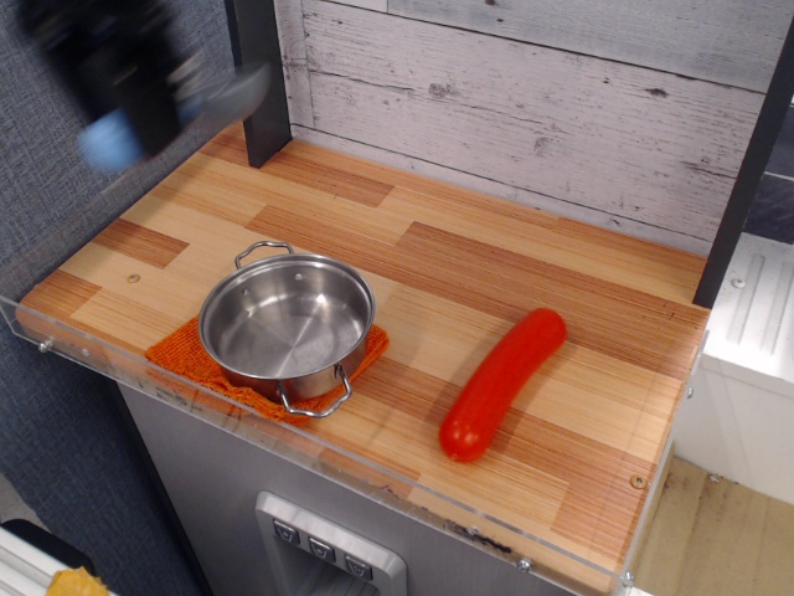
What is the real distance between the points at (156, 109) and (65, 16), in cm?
4.9
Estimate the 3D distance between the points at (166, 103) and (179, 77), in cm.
4.1
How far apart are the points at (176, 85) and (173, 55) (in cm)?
1.1
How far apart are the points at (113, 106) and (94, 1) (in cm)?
6.4
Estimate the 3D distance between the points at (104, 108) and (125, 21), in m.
0.076
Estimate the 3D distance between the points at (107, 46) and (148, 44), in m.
0.015
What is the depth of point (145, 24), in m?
0.257
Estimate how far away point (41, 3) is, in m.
0.275
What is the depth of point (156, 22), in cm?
25.7
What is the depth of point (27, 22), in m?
0.310
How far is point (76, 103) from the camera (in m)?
0.320
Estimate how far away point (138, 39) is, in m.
0.279
